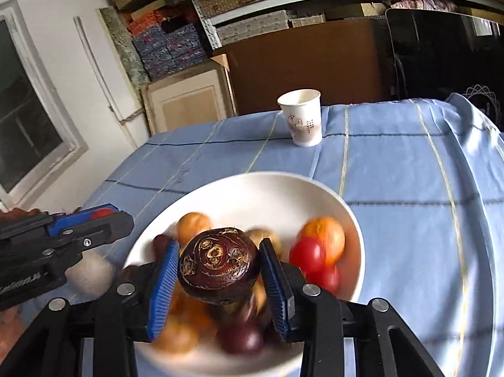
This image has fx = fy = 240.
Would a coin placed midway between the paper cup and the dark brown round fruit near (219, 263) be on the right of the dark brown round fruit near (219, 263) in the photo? yes
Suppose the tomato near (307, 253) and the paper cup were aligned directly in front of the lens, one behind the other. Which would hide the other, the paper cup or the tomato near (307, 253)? the tomato
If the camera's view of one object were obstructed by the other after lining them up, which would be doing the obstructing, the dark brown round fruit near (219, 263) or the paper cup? the dark brown round fruit
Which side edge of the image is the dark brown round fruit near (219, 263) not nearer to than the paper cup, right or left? right
